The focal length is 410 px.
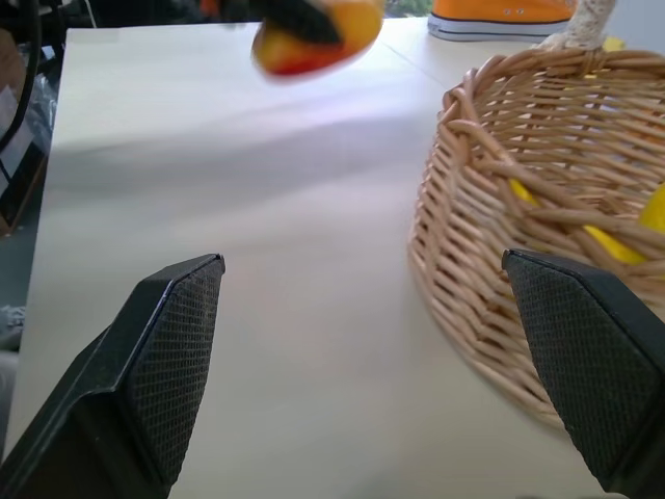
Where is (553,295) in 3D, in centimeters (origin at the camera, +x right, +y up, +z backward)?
(4.5, -0.9, -8.1)

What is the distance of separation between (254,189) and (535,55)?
19.9 cm

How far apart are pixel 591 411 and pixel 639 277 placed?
78mm

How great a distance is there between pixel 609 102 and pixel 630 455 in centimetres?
26.3

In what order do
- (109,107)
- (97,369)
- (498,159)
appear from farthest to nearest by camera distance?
1. (109,107)
2. (498,159)
3. (97,369)

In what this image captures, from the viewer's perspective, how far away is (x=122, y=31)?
1.793 ft

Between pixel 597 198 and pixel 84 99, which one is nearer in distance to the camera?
pixel 597 198

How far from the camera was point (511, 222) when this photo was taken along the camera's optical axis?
0.147 m

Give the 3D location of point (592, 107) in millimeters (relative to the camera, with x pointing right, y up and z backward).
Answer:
(170, 90, -258)

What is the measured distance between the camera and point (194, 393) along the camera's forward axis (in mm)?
78

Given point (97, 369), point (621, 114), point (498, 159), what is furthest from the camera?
point (621, 114)

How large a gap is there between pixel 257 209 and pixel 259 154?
0.073 meters

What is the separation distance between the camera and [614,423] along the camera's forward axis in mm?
64

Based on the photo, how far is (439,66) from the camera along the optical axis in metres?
0.549

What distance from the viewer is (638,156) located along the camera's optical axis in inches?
10.16

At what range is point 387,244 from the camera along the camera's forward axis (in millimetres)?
260

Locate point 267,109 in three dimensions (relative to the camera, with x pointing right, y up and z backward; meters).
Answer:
(-0.057, 0.134, -0.392)

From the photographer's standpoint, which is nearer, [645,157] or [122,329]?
[122,329]

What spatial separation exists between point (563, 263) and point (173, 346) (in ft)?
0.250

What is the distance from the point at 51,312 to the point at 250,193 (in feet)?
0.460

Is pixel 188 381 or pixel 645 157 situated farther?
pixel 645 157

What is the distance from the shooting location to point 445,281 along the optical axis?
19.6cm

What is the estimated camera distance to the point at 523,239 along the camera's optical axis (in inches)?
5.71
